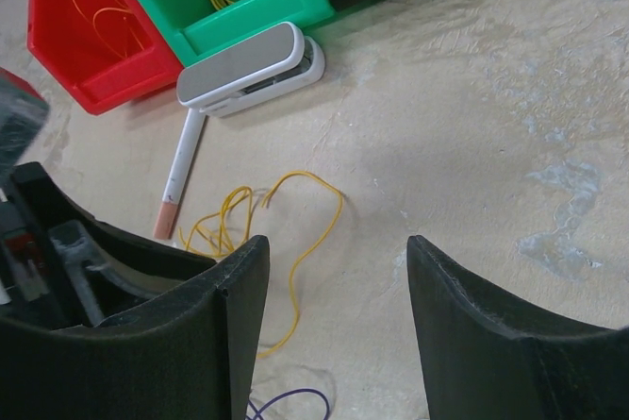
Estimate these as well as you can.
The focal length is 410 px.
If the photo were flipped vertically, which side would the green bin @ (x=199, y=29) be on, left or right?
left

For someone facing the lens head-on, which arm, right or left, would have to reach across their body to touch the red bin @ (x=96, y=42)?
left

